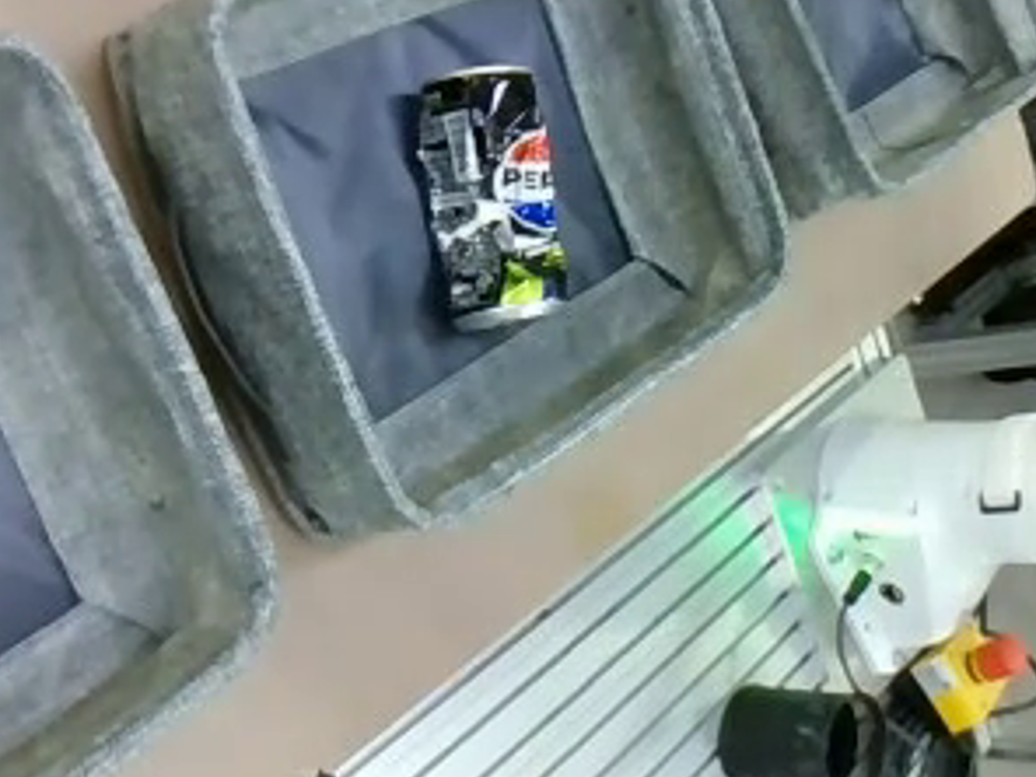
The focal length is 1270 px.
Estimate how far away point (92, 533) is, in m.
0.435
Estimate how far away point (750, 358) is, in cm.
73.2
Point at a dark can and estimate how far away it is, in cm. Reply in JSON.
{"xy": [481, 134], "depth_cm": 53.8}
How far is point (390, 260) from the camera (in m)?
0.546
